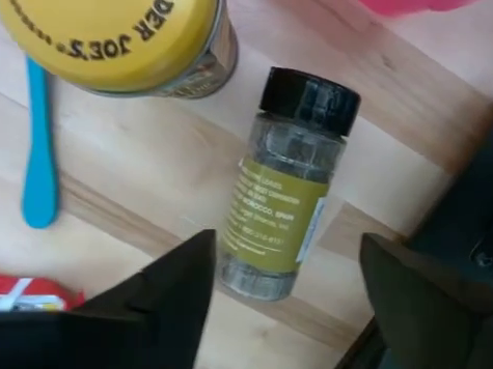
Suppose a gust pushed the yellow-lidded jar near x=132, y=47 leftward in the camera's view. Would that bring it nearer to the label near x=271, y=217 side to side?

no

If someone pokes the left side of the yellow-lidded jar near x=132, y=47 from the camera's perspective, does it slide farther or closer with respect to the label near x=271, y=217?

closer

